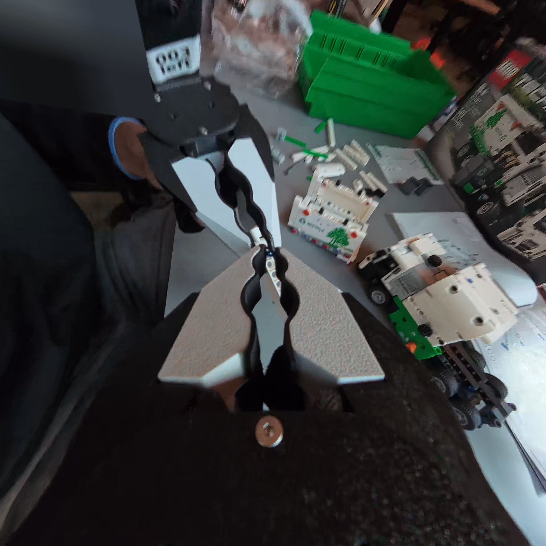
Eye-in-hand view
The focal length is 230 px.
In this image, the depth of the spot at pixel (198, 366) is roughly 6.7cm.
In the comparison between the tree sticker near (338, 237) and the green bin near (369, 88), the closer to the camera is the tree sticker.
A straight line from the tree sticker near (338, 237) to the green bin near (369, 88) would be 35.4cm long.
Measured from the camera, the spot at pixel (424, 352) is 24.9cm away.
